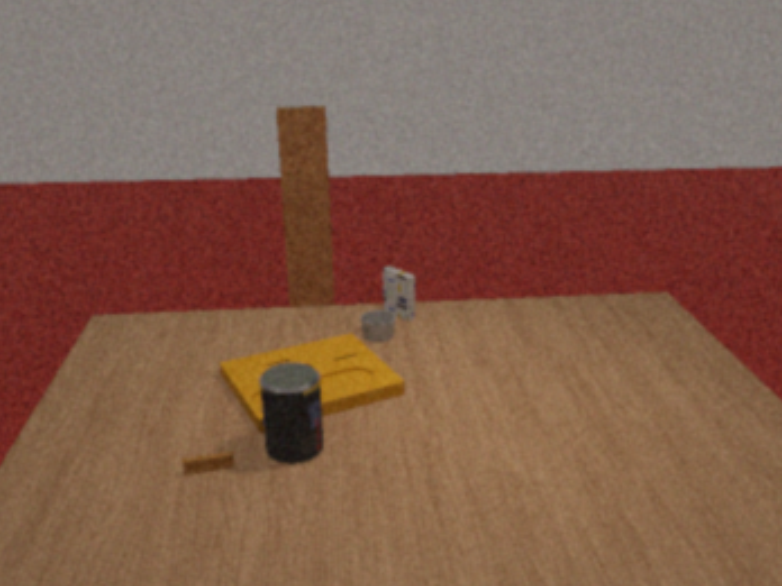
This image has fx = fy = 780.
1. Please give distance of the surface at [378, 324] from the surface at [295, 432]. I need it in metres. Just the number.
0.359
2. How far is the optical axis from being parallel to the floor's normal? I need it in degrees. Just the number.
67
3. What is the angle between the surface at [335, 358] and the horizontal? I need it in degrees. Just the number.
1
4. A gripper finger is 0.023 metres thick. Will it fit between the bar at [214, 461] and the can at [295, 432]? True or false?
True
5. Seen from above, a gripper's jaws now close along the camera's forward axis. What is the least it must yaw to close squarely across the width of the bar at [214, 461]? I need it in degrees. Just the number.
15
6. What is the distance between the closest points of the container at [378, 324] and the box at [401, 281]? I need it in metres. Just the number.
0.045
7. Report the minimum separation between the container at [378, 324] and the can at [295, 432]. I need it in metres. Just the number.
0.287
